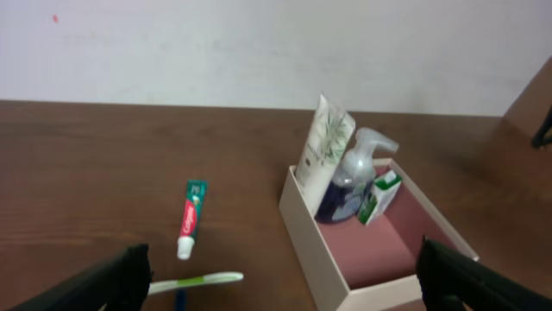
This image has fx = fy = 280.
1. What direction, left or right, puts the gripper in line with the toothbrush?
Left
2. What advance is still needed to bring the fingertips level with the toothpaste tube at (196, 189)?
31 centimeters
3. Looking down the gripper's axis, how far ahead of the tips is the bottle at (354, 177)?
27 centimeters
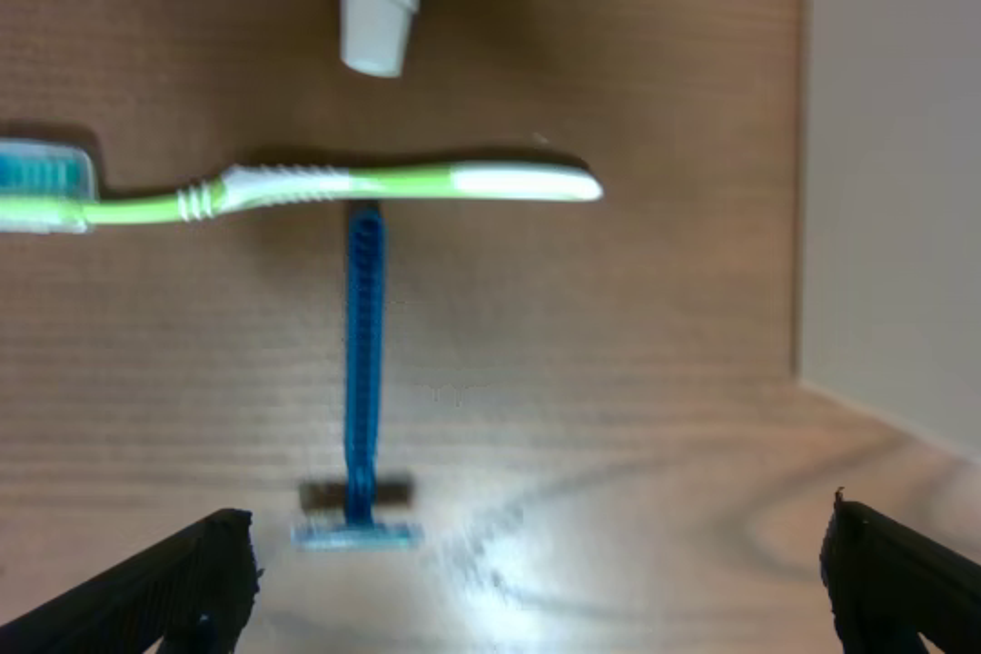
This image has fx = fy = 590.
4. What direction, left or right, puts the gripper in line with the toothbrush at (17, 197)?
Left
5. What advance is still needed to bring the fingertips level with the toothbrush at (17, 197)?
9 centimeters
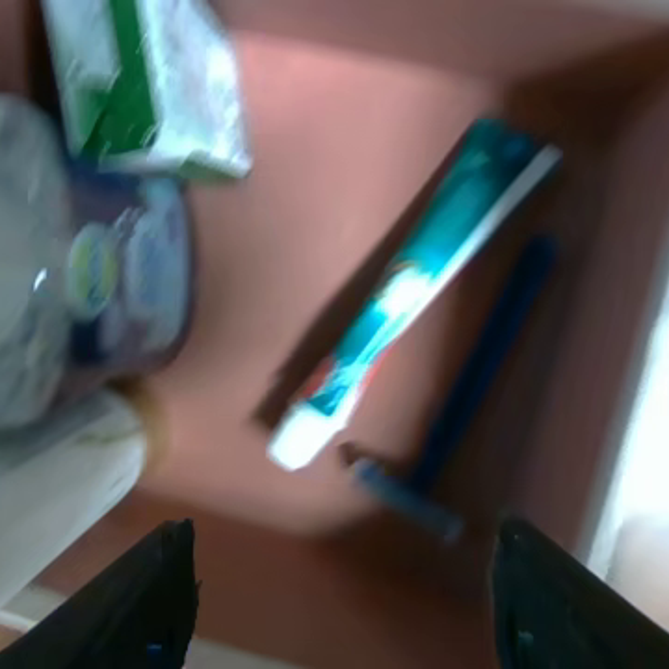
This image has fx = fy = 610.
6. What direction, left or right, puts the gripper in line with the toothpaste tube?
Right
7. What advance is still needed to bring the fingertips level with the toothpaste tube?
15 centimeters
